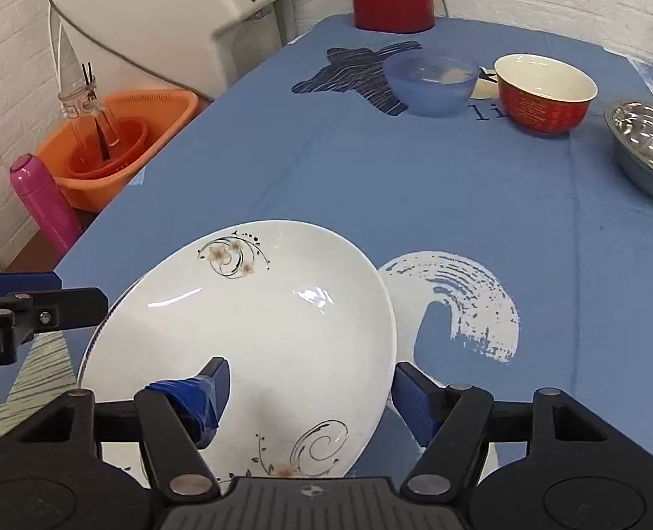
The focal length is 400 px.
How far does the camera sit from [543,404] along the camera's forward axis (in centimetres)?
8.1

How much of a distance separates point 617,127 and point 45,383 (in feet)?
1.744

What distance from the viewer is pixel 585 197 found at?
289 millimetres

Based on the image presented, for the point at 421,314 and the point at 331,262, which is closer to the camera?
the point at 331,262

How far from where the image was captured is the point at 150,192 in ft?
1.201

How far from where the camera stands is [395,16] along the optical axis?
553 millimetres

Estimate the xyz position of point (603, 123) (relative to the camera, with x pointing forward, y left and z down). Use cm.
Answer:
(35.4, -30.8, -15.6)

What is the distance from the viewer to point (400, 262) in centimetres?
27.3

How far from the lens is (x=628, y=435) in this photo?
0.559 ft

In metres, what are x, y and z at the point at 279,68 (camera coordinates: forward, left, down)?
(0.518, 0.064, -0.274)

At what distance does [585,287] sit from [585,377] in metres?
0.068

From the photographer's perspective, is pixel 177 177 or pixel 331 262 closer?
pixel 331 262

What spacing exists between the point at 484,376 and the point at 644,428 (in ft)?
0.366

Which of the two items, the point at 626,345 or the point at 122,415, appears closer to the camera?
the point at 122,415

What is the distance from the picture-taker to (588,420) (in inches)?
2.81

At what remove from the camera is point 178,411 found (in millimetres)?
89

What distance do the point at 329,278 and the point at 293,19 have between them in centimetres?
76.9
